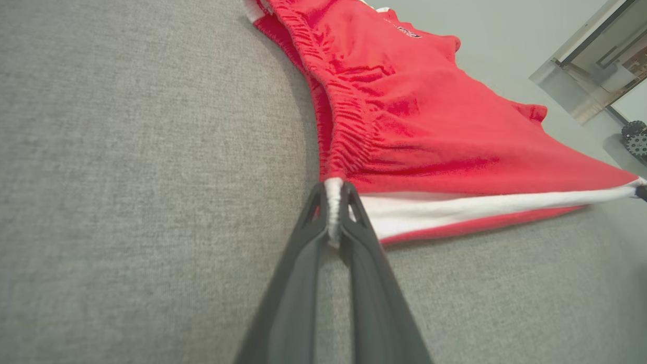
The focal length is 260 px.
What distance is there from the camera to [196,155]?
4.53 inches

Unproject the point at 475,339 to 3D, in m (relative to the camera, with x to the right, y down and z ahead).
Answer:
(0.075, 0.078, 0.125)

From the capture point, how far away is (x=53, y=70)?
4.37 inches

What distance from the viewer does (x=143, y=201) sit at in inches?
3.85

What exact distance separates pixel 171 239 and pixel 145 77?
0.088 m

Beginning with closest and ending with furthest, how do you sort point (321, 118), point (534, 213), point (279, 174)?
1. point (279, 174)
2. point (321, 118)
3. point (534, 213)

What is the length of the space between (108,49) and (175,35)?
0.038 metres

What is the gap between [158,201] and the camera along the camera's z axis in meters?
0.100

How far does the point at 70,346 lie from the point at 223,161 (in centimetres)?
8.0

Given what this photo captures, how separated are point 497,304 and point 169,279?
0.162m

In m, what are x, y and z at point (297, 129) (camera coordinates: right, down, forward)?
(-0.015, -0.031, 0.146)

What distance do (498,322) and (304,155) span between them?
0.138m

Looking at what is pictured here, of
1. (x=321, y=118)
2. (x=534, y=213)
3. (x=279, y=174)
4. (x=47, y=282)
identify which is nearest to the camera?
(x=47, y=282)

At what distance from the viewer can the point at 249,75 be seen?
6.16 inches

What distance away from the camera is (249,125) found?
0.135 m

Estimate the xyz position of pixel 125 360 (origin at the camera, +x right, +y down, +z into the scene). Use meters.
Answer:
(-0.060, 0.055, 0.076)

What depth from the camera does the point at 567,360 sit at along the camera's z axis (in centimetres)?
14.3

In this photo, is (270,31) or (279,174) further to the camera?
(270,31)

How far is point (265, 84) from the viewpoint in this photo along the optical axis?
0.157 m

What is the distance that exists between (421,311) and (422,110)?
139mm

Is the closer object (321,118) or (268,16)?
(321,118)

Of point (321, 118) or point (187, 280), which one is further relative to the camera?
point (321, 118)

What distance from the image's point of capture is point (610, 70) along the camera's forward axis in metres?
3.061
